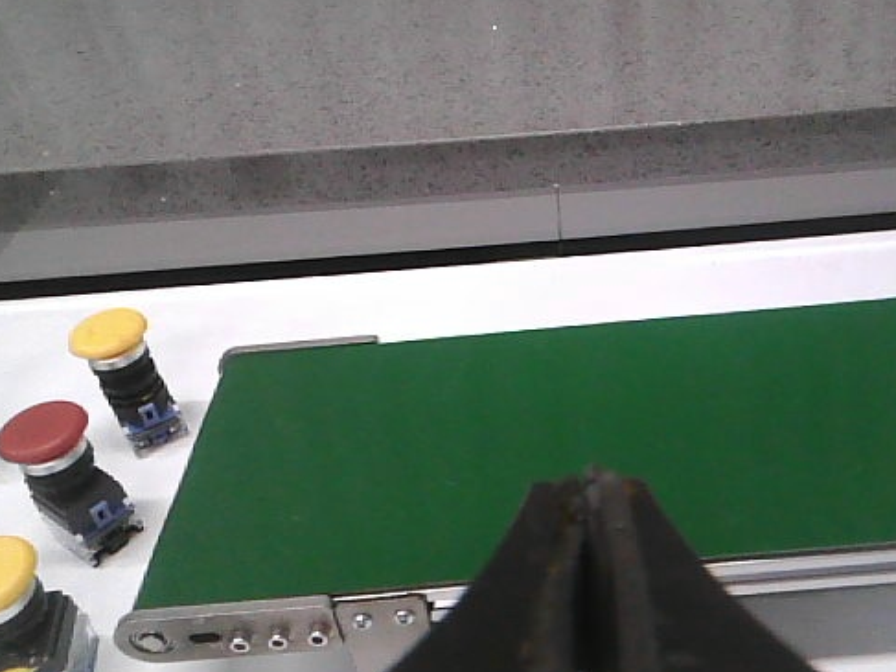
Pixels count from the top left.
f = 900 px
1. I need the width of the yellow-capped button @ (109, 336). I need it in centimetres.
I'd put it at 3.6 centimetres.
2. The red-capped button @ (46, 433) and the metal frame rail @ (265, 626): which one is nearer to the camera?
Looks like the metal frame rail.
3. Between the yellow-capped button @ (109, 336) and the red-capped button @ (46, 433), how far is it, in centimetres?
Roughly 7.1 centimetres.
